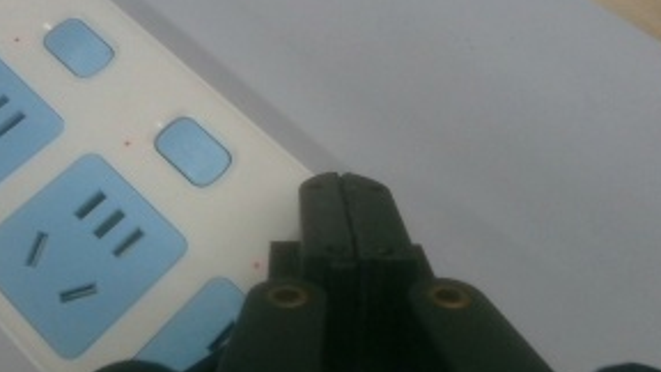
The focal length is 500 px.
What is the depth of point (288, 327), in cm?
6.5
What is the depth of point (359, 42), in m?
0.165
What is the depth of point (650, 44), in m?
0.173
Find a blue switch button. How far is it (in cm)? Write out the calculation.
Position in the image: (79, 47)
Edges: (63, 63), (94, 32)
Span in the image = sqrt((94 - 63)**2 + (63 - 32)**2) = 44 px
True span ~ 1.1 cm
Depth = focal length * true span / span in the image = 500 * 1.1 / 44 = 12.5 cm
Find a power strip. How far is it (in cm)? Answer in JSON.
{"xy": [88, 182], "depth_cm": 11.3}
